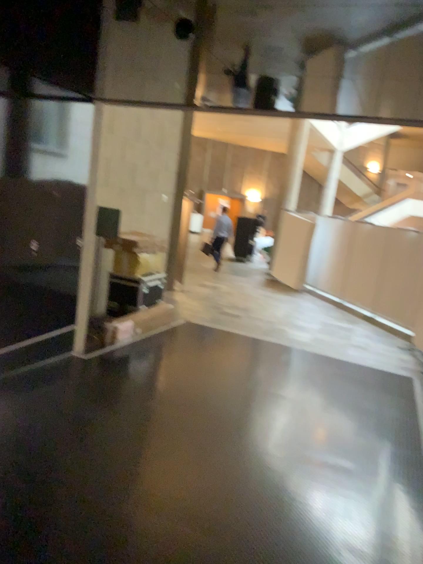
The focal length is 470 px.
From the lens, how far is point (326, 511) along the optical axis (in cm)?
309

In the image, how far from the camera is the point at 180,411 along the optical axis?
427cm

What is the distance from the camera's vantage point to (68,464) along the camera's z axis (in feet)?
10.4

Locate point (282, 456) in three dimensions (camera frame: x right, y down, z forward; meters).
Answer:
(0.55, 1.39, 3.74)

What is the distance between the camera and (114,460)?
331 cm

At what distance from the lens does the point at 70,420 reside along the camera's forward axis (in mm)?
3828

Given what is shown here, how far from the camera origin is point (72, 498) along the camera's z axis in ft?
9.29

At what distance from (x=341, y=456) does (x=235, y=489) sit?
1.11 m

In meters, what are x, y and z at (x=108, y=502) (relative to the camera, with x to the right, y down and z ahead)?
(-0.63, 1.34, 2.84)

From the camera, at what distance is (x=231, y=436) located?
3971 mm

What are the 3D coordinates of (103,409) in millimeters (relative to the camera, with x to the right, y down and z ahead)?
(-945, 1123, 4094)

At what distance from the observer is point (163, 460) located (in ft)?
11.2

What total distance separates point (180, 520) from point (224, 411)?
165 centimetres

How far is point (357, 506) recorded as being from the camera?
10.4 feet
